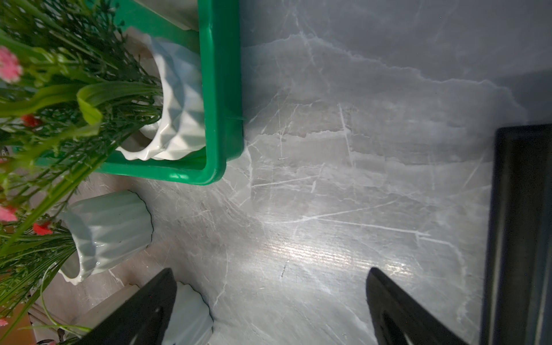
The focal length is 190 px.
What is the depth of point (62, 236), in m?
0.209
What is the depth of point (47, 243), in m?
0.199
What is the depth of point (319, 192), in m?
0.179
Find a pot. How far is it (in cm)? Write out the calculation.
Position in the image: (108, 222)
Endpoints: (84, 199), (115, 265)
Size in the image = √((115 - 84)² + (265 - 199)²) = 73 px
Real size ≈ 8.7 cm
Distance from the camera = focal length × real size / size in the image = 190 × 8.7 / 73 = 22.6 cm
